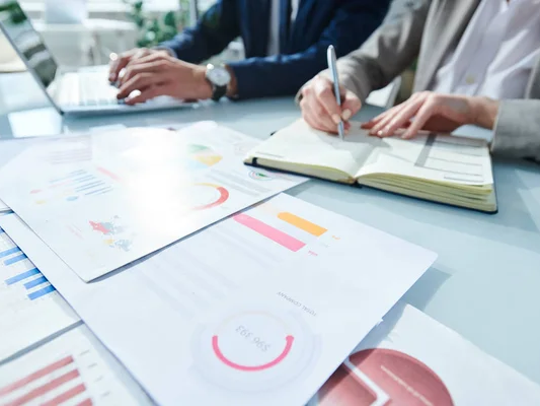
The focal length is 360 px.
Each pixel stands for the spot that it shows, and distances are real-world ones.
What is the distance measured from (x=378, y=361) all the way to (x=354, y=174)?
0.29 metres

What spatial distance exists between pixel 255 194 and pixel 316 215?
0.28ft

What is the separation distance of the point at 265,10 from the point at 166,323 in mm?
1150

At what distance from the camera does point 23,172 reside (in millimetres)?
485

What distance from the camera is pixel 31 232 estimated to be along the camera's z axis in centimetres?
36

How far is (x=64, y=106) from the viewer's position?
2.34 feet

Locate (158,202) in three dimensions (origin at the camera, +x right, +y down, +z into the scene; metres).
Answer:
(-0.13, 0.00, 0.42)

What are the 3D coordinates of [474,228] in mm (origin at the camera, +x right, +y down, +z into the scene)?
(229, 29, 403)

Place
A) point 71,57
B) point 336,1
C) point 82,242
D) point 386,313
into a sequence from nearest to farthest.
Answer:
point 386,313 → point 82,242 → point 336,1 → point 71,57

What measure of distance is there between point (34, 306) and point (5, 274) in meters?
0.06

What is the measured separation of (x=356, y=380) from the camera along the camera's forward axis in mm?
225

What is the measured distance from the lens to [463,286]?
0.31 meters

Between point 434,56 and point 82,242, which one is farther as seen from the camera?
point 434,56

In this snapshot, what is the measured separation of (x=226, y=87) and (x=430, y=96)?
46 centimetres

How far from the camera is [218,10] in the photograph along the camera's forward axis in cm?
126

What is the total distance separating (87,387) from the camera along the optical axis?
0.71 feet

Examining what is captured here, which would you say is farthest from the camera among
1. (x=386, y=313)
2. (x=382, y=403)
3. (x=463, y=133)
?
(x=463, y=133)

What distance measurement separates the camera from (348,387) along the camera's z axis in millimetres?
221

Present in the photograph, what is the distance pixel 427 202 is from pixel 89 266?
0.39m

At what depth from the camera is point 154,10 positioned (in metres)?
3.49

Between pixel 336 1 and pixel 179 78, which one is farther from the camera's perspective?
pixel 336 1

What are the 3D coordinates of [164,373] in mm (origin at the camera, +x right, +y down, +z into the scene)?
(-63, 102, 220)

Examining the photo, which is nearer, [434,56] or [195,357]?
[195,357]
